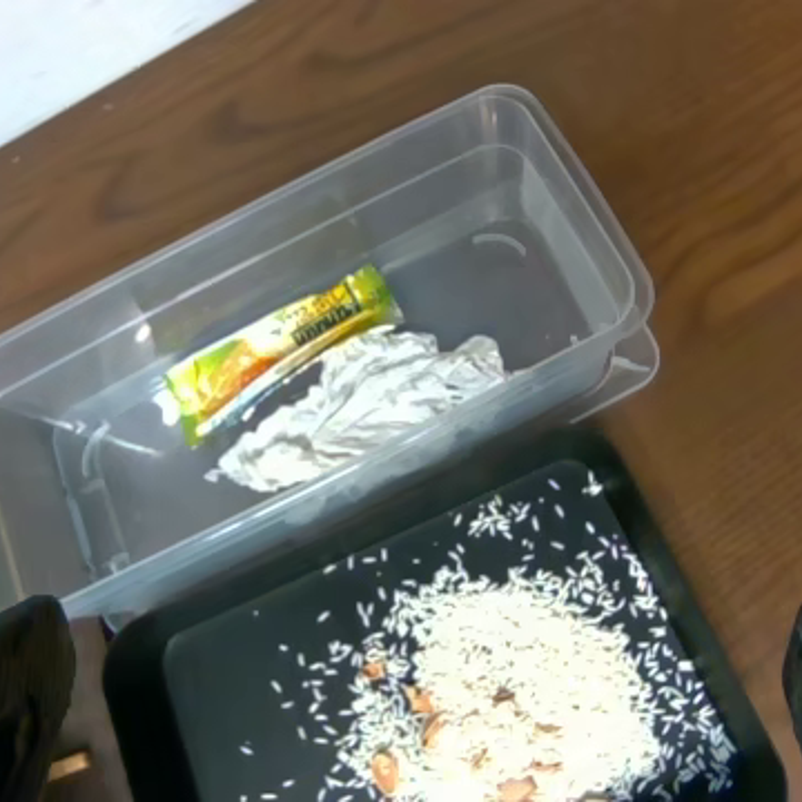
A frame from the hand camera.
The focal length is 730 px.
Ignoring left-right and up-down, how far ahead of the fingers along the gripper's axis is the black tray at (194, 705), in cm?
19.9 cm.

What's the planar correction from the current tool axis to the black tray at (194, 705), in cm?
Left: 11.7 cm and down: 22.7 cm.

